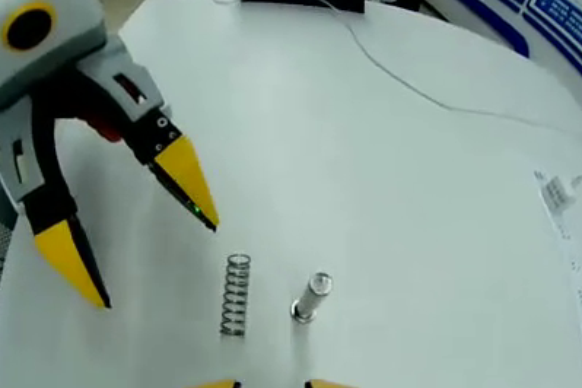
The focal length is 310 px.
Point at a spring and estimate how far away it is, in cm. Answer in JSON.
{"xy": [237, 263], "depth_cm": 20.6}
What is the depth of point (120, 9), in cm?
200.1
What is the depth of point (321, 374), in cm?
17.9
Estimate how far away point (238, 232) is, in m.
0.221
